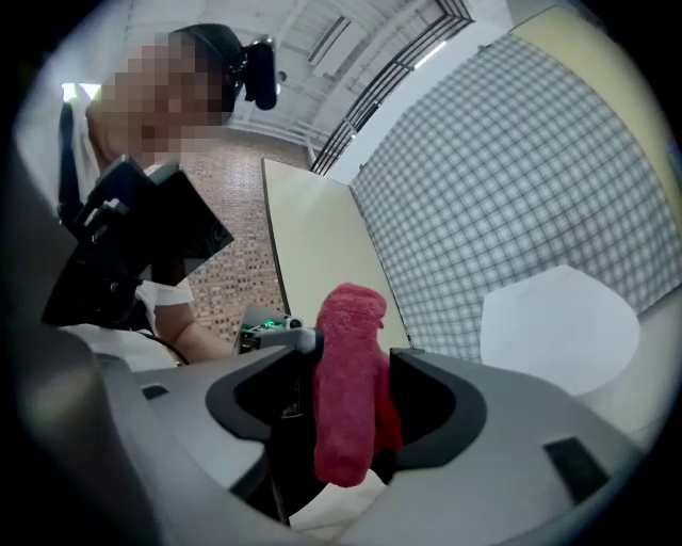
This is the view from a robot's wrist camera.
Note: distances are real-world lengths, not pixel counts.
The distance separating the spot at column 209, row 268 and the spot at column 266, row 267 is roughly 81 cm.
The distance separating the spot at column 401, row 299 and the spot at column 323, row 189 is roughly 105 cm.
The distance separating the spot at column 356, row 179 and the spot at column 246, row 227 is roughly 189 cm.
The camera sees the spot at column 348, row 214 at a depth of 126 cm.
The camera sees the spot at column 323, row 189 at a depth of 120 cm.
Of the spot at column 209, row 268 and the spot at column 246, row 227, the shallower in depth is the spot at column 209, row 268.
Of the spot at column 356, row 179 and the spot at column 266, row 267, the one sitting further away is the spot at column 266, row 267.
